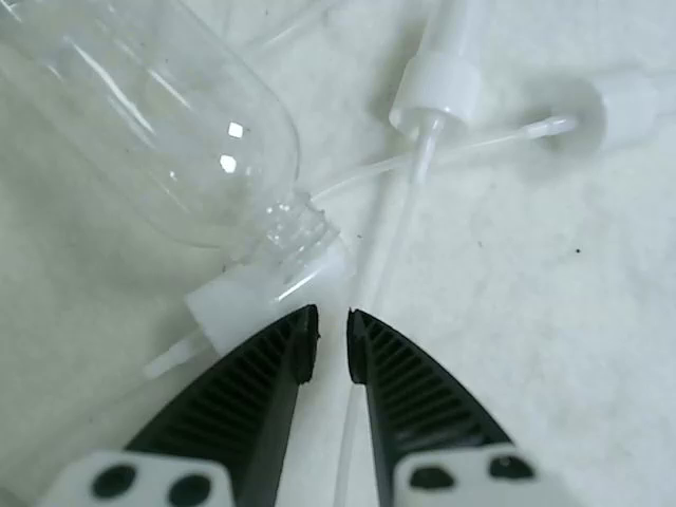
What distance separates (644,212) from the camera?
15.1cm

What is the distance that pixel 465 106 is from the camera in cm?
13.2

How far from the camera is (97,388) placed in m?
0.124

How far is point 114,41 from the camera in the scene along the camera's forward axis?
0.423 feet

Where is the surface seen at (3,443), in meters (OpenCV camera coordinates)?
(-0.087, 0.048, 0.119)

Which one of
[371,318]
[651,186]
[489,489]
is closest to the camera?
[489,489]

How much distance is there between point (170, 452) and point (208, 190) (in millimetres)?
71

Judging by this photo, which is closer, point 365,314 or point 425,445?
point 425,445

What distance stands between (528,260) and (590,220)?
0.024 m

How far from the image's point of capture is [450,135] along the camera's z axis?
0.139 metres

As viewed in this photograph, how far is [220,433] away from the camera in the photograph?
8.7cm

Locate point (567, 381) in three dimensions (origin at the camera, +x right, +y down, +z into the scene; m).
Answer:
(0.065, 0.038, 0.143)

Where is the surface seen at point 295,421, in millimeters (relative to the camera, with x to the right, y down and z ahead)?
(-15, 47, 133)

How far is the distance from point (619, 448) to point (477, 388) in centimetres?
4.8

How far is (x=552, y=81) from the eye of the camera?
14.9cm

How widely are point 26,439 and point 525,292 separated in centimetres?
14.1

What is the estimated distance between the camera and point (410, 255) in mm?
139

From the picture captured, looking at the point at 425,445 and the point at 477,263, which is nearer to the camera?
the point at 425,445

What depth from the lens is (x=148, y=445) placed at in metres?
0.084

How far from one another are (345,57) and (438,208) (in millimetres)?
52

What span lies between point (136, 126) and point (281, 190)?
42mm

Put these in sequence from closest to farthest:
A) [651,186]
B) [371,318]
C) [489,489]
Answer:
[489,489], [371,318], [651,186]
